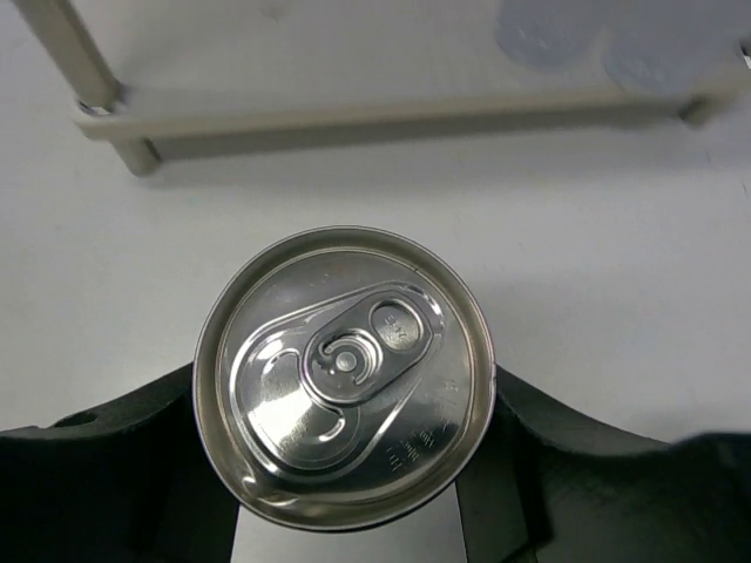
(1) Jaw opening for the dark silver-topped can?
Solution: I'd say 6.0 centimeters.
